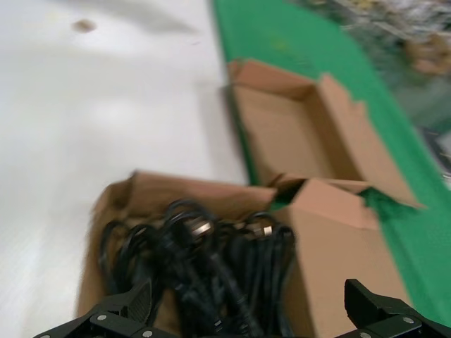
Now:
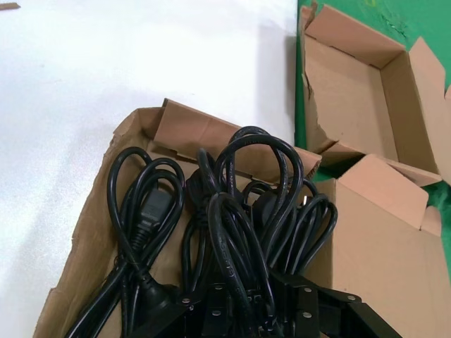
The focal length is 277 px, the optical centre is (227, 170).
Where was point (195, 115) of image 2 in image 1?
[163, 179]
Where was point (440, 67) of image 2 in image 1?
[344, 92]
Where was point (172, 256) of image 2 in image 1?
[170, 313]
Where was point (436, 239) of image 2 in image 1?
[377, 233]
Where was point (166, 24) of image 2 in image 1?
[112, 96]
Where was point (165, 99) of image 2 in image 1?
[135, 170]
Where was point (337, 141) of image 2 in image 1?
[283, 173]
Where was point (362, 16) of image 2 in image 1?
[276, 59]
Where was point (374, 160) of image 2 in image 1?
[315, 182]
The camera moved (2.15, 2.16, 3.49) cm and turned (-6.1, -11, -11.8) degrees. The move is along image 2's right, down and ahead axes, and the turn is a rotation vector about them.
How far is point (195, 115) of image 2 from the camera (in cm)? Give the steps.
In image 1: (163, 179)
Lens distortion: small
Without the rotation = (163, 179) rotated by (6.1, 11, 11.8) degrees = (219, 142)
Parallax in y = 142 - 115 = 27 px
Pixels from centre = 142 - 170 = -28 px
Depth = (focal length * move down - pixels from centre * move ahead) / parallax = (277 * 2.16 - (-28) * 3.49) / 27 = (598.32 - (-97.72)) / 27 = 696.04 / 27 = 25.8 cm
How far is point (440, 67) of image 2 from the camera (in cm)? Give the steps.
In image 1: (344, 92)
Lens distortion: small
Without the rotation = (344, 92) rotated by (6.1, 11, 11.8) degrees = (438, 84)
Parallax in y = 84 - 67 = 17 px
Pixels from centre = 84 - 170 = -86 px
Depth = (focal length * move down - pixels from centre * move ahead) / parallax = (277 * 2.16 - (-86) * 3.49) / 17 = (598.32 - (-300.14)) / 17 = 898.46 / 17 = 52.9 cm
